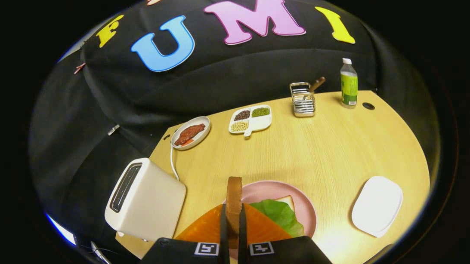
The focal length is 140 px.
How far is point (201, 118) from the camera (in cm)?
64.2
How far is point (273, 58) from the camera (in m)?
0.451
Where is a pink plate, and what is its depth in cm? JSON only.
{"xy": [261, 190], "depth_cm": 28.8}
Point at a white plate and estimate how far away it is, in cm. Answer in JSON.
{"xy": [198, 120], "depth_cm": 65.0}
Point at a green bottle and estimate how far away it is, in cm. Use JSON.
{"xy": [347, 90], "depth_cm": 31.6}
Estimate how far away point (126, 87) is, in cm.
55.6
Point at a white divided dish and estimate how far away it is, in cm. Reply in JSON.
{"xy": [259, 122], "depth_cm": 47.2}
